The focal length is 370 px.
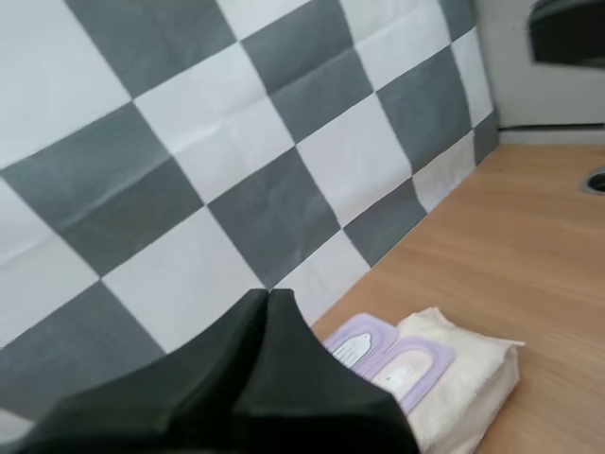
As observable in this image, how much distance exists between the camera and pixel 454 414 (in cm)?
30.4

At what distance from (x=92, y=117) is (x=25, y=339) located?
0.829 feet

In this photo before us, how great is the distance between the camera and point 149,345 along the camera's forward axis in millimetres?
468

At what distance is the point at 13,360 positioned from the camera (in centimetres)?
39.1

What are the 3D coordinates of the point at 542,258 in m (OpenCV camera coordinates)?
(0.305, 0.044, 0.478)

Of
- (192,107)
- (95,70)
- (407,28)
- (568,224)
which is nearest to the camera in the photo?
(95,70)

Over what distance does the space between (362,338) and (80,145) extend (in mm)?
379

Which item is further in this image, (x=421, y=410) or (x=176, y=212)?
(x=176, y=212)

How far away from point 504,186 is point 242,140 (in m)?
0.45

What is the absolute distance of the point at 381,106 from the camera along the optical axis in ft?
1.90

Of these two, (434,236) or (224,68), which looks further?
(434,236)

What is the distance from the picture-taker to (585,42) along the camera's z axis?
13.9cm

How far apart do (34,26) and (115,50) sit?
0.235 feet

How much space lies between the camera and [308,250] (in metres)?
0.57

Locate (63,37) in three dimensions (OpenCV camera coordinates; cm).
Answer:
(-25.5, -19.5, 37.7)

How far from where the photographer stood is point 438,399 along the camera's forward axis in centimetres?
31.2

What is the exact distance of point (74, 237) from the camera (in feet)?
1.35

